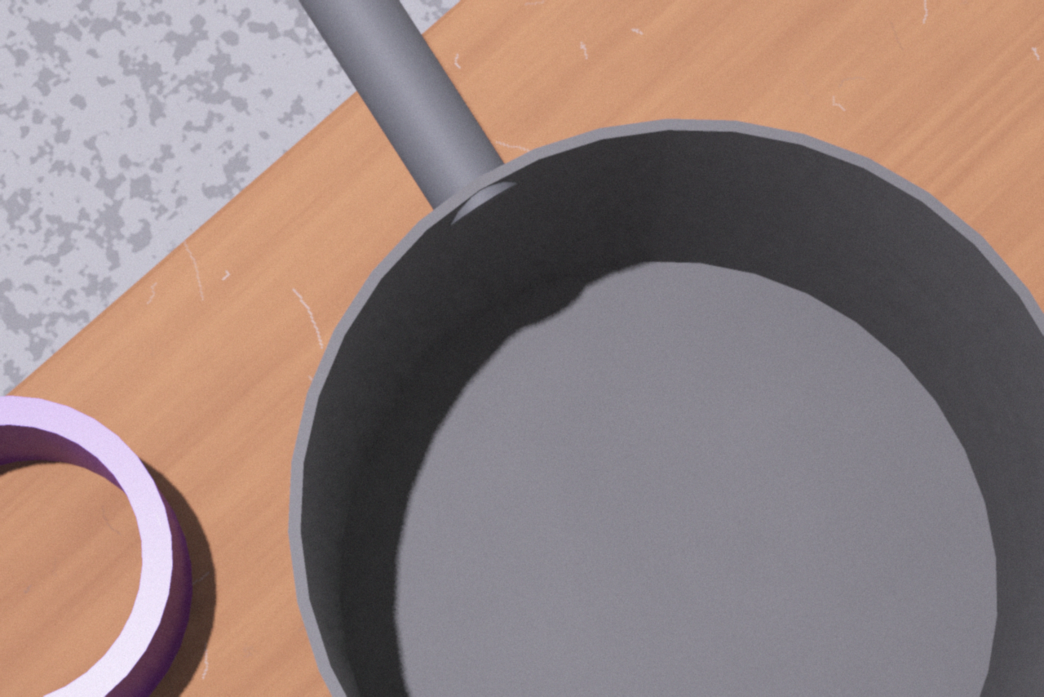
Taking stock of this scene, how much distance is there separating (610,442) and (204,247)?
0.134 meters

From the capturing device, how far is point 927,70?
2.554 ft

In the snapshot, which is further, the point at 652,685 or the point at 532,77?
the point at 532,77

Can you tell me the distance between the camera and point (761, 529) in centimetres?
74.0

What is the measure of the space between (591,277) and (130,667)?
179 millimetres

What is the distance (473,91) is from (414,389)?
0.094 m

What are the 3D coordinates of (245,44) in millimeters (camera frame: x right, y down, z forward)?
(-163, -179, 1521)

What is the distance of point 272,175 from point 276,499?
0.323ft

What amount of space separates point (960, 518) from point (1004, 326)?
0.313 feet

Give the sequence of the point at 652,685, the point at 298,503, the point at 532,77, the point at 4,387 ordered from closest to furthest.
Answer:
the point at 298,503 → the point at 652,685 → the point at 532,77 → the point at 4,387

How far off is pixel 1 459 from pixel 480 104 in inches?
6.93

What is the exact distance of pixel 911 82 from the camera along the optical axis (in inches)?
30.61

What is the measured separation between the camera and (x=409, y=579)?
0.736 meters

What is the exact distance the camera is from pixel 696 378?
0.751 meters

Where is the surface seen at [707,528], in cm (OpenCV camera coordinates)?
(5.3, 5.2, 74.0)

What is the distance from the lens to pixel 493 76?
0.777 meters

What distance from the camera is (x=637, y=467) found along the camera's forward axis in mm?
744

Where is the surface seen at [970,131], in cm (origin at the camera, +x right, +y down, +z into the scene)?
(13.4, -6.5, 77.4)

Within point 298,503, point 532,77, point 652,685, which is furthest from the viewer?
point 532,77

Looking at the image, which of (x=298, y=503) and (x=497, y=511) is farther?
(x=497, y=511)

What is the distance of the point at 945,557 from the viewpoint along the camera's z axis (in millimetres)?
739

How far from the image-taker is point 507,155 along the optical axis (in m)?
0.771
